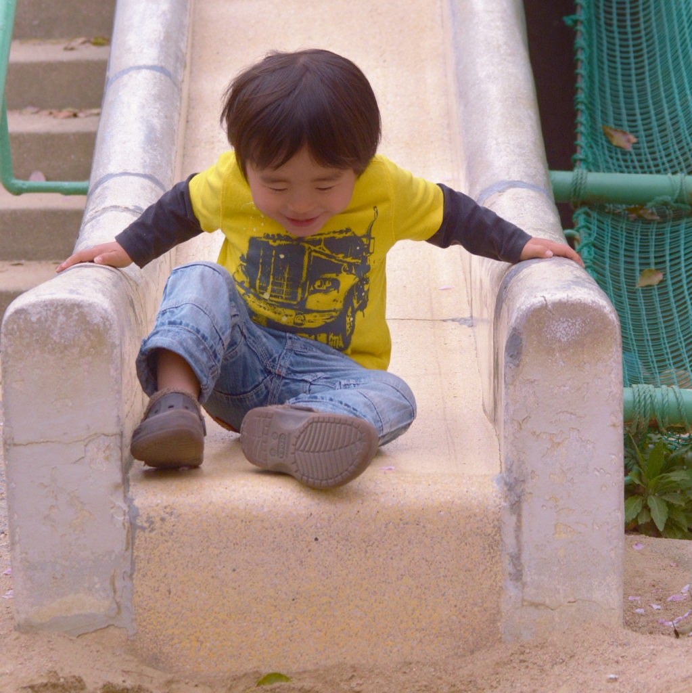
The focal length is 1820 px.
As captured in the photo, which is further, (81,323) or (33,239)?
(33,239)

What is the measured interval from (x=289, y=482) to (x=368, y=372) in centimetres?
67

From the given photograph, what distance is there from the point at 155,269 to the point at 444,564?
1.53 meters

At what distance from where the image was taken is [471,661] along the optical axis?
3.49 metres

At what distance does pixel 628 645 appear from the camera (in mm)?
3396

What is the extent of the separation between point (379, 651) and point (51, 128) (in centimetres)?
540

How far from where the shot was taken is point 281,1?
7621 mm

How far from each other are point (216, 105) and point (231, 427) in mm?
2660

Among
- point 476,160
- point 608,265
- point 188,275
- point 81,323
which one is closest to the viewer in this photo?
point 81,323

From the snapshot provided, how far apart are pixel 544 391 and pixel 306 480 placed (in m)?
0.47

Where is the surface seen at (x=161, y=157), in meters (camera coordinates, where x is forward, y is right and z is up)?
(5.59, -0.57, 0.58)

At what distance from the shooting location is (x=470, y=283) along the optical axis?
214 inches

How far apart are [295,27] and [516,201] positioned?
106 inches

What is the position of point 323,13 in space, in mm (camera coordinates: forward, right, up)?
(7457, -94, 1366)

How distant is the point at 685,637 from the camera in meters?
3.93

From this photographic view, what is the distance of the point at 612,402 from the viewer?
3.39 meters

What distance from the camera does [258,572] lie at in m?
3.43

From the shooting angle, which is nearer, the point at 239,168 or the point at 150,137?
the point at 239,168

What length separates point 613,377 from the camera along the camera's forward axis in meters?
3.36

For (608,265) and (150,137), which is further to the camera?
(608,265)

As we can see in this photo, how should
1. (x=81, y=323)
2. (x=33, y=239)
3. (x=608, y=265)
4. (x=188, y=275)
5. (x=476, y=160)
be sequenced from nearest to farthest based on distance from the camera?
1. (x=81, y=323)
2. (x=188, y=275)
3. (x=476, y=160)
4. (x=608, y=265)
5. (x=33, y=239)

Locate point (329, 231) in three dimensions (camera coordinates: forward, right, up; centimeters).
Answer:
(411, -4, 26)

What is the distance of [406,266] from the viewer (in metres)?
5.76
